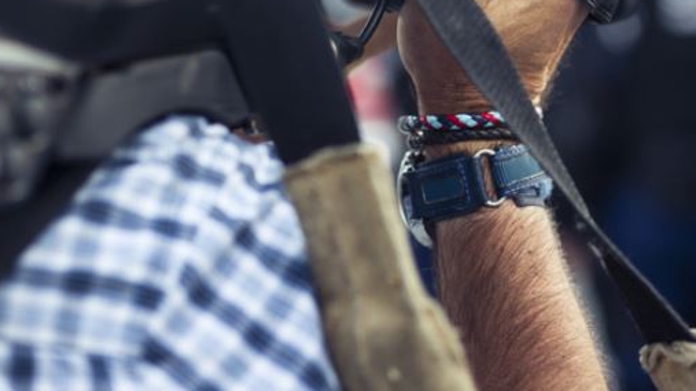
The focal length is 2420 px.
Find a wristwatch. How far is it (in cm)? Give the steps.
Position in the image: (467, 184)
Edge pixels: (400, 196), (545, 173)
Span in pixels = √((545 − 400)² + (196 − 173)²) = 147 px
True span ≈ 6.6 cm
Depth = focal length × true span / span in pixels = 2420 × 6.6 / 147 = 108.7 cm
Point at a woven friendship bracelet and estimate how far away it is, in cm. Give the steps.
Position in the image: (456, 136)
Edge pixels: (405, 143), (514, 133)
Span in pixels = √((514 − 405)² + (143 − 133)²) = 109 px
True span ≈ 4.9 cm
Depth = focal length × true span / span in pixels = 2420 × 4.9 / 109 = 108.8 cm
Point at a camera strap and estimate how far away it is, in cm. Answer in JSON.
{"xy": [470, 36], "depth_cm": 94.0}
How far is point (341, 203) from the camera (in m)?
0.869
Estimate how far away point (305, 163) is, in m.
0.873
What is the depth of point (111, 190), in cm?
86.6
